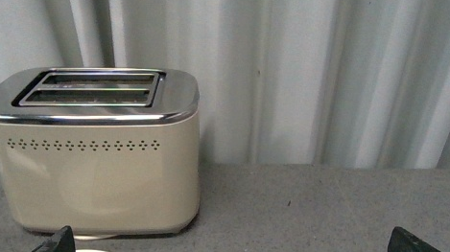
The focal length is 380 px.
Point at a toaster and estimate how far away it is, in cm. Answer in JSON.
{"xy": [94, 146], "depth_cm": 41.7}
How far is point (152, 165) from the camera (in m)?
0.432
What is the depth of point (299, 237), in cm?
50.0
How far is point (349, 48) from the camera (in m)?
0.589
